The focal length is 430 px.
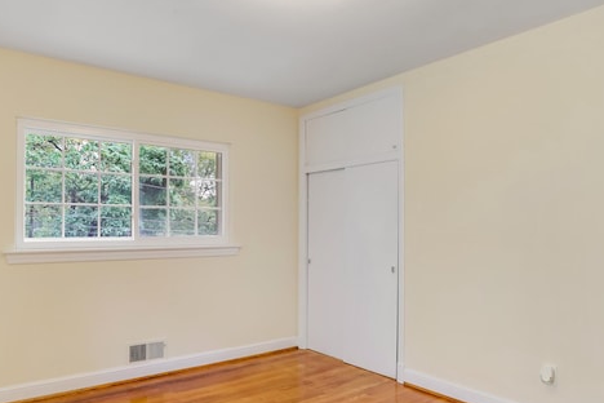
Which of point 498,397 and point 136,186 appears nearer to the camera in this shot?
point 498,397

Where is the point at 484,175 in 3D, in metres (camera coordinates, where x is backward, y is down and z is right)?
(-3.12, -0.18, 1.27)

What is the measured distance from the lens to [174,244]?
12.2 feet

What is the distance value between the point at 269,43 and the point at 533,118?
1.79 metres

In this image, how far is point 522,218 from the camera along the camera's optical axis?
9.54 feet

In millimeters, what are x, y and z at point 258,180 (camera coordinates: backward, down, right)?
(-4287, -208, -440)

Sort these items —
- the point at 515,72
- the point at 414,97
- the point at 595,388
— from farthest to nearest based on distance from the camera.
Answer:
the point at 414,97
the point at 515,72
the point at 595,388

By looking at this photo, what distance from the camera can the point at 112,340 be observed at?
10.8 ft

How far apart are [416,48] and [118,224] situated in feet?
8.71

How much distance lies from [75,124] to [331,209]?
2383mm

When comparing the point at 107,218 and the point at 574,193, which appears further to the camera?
the point at 107,218

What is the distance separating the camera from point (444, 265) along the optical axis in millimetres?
3305

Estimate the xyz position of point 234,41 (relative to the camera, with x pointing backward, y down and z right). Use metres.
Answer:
(-2.95, -1.08, -0.47)

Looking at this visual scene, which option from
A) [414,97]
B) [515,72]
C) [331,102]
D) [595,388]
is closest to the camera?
[595,388]

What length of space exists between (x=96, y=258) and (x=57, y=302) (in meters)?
0.42

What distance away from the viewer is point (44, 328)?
2.99 meters

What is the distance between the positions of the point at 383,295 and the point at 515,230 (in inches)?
48.0

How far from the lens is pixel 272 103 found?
444 centimetres

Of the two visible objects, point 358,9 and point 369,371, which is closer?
point 358,9

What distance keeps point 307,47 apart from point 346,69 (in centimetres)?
55

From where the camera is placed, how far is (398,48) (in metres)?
3.14

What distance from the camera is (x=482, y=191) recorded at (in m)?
3.12

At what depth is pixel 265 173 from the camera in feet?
14.3
